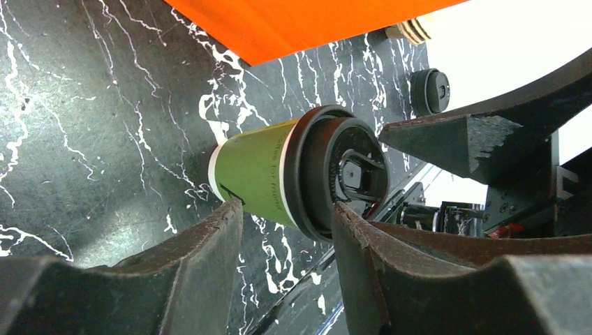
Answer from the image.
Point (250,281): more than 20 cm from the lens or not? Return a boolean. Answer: true
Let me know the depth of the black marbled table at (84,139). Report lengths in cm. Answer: 18.5 cm
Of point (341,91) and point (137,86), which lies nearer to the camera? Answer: point (137,86)
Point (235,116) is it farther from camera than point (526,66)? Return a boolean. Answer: false
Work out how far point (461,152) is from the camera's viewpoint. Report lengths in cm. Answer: 18.8 cm
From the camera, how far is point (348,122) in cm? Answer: 17.8 cm
